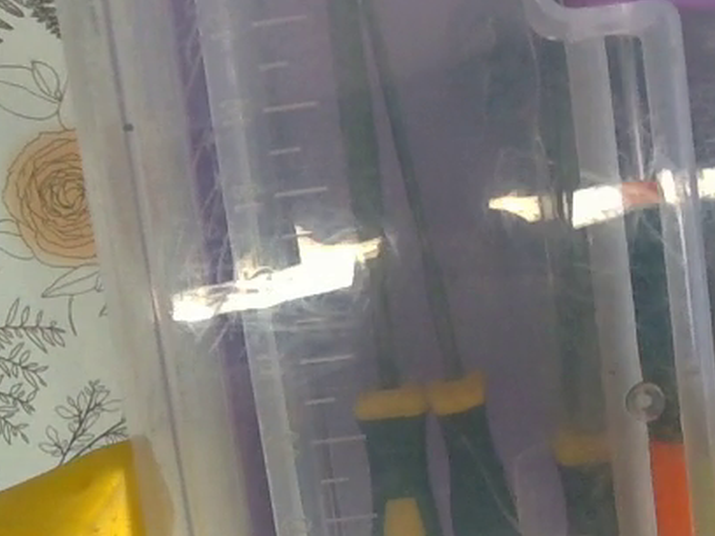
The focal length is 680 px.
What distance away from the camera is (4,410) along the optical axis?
21.5cm

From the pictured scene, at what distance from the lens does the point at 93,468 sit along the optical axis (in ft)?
0.29

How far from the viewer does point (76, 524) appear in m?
0.08

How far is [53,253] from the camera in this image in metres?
0.21

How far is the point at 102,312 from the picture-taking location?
0.21m

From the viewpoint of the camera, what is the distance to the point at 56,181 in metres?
0.21

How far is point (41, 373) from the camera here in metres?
0.21
